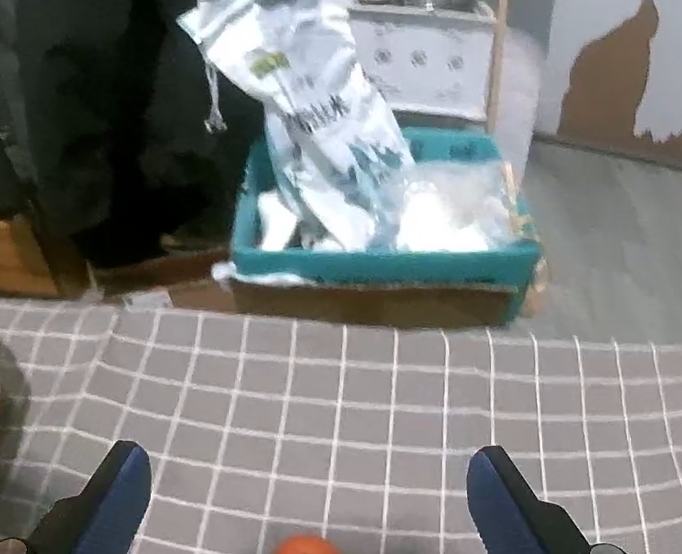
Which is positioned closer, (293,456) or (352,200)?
(293,456)

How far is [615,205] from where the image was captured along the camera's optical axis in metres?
1.32

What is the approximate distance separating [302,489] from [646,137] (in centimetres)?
174.4

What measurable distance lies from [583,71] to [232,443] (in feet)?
5.18

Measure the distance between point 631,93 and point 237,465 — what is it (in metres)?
1.69

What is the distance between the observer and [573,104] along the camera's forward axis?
148.8 cm

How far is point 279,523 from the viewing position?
313 mm

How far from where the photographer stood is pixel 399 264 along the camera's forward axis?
546 millimetres

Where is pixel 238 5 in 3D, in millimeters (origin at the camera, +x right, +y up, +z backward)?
(-106, 302, -493)

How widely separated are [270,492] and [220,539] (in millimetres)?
50

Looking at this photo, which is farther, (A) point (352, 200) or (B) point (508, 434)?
(A) point (352, 200)

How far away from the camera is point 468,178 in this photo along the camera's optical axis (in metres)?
0.54

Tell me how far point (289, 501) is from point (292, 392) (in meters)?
0.09

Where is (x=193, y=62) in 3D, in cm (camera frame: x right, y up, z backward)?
(-17.8, 27.1, -57.4)

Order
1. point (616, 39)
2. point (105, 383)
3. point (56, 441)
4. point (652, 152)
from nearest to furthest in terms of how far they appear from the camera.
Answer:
1. point (56, 441)
2. point (105, 383)
3. point (616, 39)
4. point (652, 152)

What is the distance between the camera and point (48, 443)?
322 millimetres

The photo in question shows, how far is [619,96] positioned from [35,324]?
172.1 cm

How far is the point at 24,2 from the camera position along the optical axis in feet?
1.51

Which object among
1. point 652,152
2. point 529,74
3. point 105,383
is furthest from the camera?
point 652,152

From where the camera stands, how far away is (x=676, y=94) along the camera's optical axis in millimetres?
1378

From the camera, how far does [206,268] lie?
33.61 inches

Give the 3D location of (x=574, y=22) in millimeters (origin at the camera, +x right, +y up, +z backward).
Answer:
(727, 798, -1308)

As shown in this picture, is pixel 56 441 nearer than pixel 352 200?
Yes
